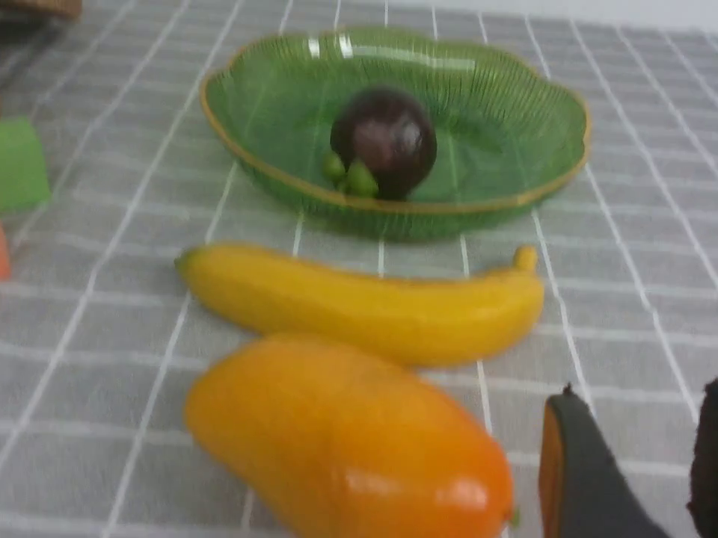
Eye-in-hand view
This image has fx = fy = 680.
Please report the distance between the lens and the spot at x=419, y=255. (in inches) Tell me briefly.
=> From the lens, the spot at x=419, y=255 is about 14.9 in away.
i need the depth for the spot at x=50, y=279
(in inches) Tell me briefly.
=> Seen from the camera, the spot at x=50, y=279 lies at a depth of 13.6 in.
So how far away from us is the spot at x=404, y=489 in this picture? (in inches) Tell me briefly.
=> The spot at x=404, y=489 is at a depth of 7.9 in.
